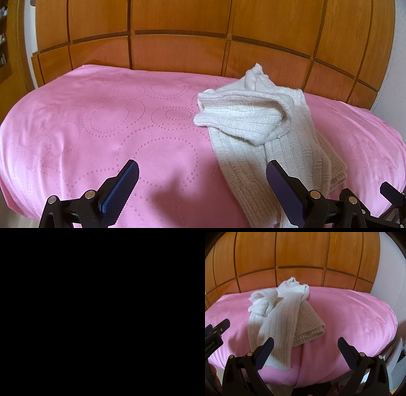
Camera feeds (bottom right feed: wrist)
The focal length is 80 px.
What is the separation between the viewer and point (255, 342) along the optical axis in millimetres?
194

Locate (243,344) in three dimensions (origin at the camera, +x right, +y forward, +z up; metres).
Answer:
(-0.208, 0.182, -0.094)

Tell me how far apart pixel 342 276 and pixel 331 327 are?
0.537 m

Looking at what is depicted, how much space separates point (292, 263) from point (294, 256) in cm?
5.7

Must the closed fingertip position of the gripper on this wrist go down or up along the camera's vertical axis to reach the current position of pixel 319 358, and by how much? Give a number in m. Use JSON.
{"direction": "down", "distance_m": 0.074}

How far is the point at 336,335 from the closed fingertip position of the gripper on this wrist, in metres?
0.153

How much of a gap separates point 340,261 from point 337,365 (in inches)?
26.27

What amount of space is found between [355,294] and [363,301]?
10.4cm

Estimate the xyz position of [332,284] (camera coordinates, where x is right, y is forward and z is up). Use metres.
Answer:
(0.232, 0.609, 0.277)

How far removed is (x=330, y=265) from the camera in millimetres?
487

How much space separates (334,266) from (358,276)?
0.299 metres

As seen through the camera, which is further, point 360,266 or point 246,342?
point 360,266

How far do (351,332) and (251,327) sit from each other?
366 mm

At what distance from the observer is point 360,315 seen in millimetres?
321

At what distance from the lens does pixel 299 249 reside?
1.243ft

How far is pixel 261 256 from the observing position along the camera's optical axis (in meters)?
0.349

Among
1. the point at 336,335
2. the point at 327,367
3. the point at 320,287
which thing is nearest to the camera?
the point at 327,367

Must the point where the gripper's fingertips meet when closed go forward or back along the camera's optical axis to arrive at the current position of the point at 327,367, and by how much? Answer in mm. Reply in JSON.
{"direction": "forward", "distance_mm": 37}

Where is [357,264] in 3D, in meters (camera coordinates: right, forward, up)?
(0.472, 0.470, 0.471)

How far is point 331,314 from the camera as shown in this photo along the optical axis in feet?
1.046

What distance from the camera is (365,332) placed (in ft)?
0.811

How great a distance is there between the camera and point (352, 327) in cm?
26.7

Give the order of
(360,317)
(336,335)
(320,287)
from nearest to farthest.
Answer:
(336,335), (360,317), (320,287)

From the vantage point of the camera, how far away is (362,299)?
1.591ft

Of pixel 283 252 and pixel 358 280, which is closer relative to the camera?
pixel 283 252

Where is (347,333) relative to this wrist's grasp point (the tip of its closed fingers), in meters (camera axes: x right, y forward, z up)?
(0.145, 0.115, -0.026)

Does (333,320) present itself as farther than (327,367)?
Yes
